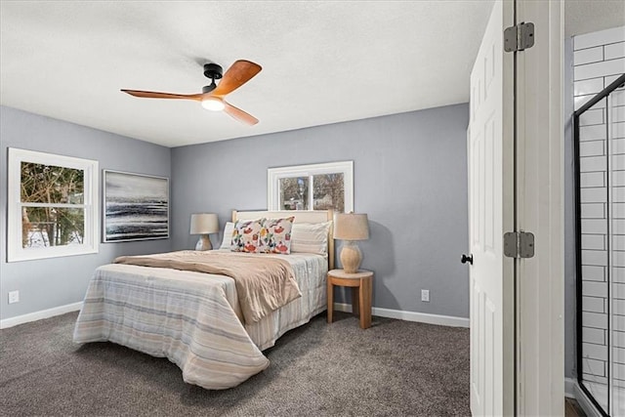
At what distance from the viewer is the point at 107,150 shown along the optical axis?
14.3 ft

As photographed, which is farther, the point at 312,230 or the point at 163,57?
the point at 312,230

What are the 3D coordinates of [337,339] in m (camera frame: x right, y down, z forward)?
(0.23, 1.20, 2.98)

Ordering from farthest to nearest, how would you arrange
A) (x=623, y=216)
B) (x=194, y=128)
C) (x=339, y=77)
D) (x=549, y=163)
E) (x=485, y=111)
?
(x=194, y=128)
(x=339, y=77)
(x=623, y=216)
(x=485, y=111)
(x=549, y=163)

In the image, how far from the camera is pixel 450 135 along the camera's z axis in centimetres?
342

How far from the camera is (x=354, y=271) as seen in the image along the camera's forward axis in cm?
350

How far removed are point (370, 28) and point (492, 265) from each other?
1.58 metres

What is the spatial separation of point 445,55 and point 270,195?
2.76 metres

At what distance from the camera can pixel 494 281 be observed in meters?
1.26

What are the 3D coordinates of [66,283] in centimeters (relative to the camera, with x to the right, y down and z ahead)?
(-296, 91, 391)

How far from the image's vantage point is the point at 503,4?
114 centimetres

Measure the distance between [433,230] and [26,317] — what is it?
14.7ft

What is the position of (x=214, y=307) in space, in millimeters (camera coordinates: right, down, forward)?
(-652, 655, 2154)

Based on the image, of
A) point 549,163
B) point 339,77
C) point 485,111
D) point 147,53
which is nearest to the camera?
point 549,163

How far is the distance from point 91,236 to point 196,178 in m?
1.60

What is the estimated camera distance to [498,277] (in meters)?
1.20

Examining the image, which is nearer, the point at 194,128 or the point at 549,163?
the point at 549,163

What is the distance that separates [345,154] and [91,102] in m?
2.74

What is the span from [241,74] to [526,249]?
178 centimetres

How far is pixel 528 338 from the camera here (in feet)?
3.55

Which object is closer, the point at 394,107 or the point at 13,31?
the point at 13,31

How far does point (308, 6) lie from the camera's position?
1814mm

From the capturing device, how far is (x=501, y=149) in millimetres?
1142
